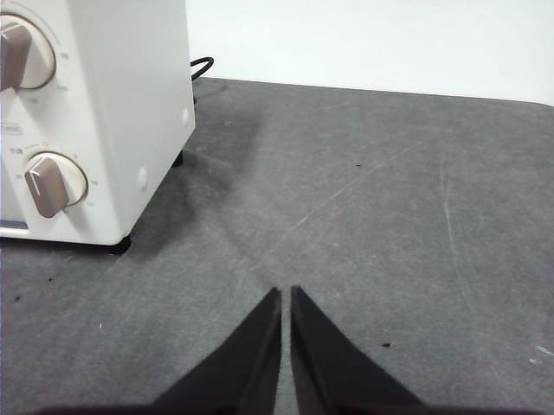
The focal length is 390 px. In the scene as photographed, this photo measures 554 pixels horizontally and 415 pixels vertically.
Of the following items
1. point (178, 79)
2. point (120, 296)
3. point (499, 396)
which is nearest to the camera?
point (499, 396)

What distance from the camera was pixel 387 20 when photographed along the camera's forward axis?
61.3 centimetres

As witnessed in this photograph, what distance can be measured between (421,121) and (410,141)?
0.258 feet

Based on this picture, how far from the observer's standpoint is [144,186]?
0.967ft

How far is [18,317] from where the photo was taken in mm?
246

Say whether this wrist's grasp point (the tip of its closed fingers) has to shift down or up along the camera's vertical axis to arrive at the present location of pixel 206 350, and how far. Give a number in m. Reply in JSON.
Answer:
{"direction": "down", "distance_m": 0.058}

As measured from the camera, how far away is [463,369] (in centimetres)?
23.5

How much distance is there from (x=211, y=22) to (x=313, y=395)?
2.151ft

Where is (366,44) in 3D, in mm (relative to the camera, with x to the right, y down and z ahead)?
(134, -263, 635)

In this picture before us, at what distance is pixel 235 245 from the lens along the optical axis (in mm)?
317

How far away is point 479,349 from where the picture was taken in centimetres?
24.8

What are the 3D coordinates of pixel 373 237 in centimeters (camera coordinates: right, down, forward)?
(7.7, 2.7, 33.8)

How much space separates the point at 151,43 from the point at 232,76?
0.409m

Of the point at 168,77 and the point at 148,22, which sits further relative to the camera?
the point at 168,77

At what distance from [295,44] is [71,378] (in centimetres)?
57.6

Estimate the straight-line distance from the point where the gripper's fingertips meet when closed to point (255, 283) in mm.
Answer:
165

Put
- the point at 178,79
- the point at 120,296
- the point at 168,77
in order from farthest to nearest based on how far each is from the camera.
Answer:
the point at 178,79 > the point at 168,77 > the point at 120,296

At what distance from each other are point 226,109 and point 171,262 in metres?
0.324

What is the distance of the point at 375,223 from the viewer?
354 mm

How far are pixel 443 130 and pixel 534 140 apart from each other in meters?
0.120

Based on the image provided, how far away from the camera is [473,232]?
351mm

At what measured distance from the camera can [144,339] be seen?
240 mm

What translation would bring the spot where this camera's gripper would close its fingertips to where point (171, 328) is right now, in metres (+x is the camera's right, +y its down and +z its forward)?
(-0.072, 0.048, 0.124)

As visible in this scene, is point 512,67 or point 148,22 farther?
point 512,67

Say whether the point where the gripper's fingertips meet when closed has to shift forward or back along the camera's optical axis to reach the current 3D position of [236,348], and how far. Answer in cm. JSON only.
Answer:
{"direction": "back", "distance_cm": 3.9}

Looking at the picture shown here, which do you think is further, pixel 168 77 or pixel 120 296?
pixel 168 77

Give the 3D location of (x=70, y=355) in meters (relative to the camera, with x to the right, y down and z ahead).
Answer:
(-0.124, 0.087, 0.227)
